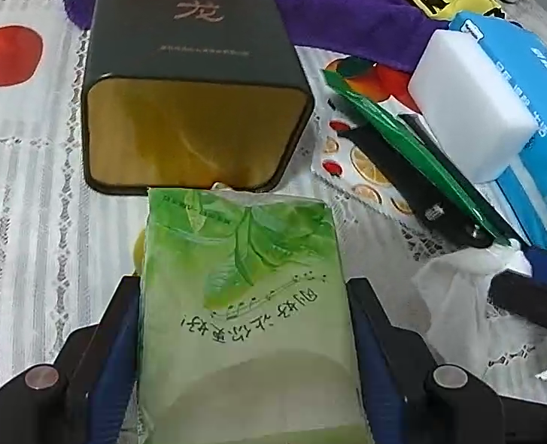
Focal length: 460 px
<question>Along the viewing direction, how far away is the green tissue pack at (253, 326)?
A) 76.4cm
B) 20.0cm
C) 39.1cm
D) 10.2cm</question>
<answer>D</answer>
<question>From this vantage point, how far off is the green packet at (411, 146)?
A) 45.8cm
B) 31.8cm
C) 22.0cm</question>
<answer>C</answer>
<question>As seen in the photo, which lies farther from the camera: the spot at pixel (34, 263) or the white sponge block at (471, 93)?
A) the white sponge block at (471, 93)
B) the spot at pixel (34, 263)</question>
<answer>A</answer>
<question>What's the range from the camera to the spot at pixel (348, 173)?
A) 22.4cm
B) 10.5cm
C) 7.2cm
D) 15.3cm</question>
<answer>A</answer>
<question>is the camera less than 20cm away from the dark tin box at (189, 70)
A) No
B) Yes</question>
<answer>B</answer>
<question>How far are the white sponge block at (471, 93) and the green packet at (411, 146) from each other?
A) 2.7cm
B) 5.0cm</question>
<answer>B</answer>
